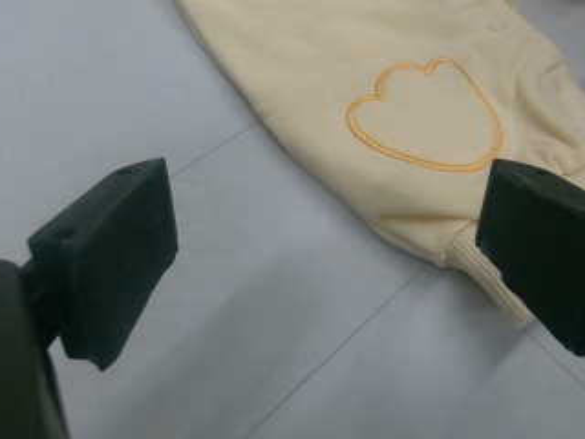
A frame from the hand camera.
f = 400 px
Order the heart @ column 423, row 114 and the spot at pixel column 181, row 59 by distance to the camera: which is closest?
A. the spot at pixel column 181, row 59
B. the heart @ column 423, row 114
B

Need the camera-distance difference: the spot at pixel column 507, row 53 minus the spot at pixel column 236, row 266.
A. 0.013 meters
B. 0.028 meters
C. 0.059 meters
B

Which is the more faraway one, the spot at pixel column 375, row 19 or the spot at pixel column 357, row 171?
A. the spot at pixel column 375, row 19
B. the spot at pixel column 357, row 171
A

Roughly how far is the spot at pixel column 357, row 171 from the heart @ column 423, row 114 in the actual scene?
A. 0.037 meters
B. 0.019 meters
A

Work out how far the spot at pixel column 260, row 331 is from the camera's viewpoint.
A. 0.071 meters
B. 0.134 meters
C. 0.038 meters
D. 0.020 meters
B

How far from the camera would you say the spot at pixel column 485, row 291 is?
A. 0.142 meters
B. 0.306 meters
A

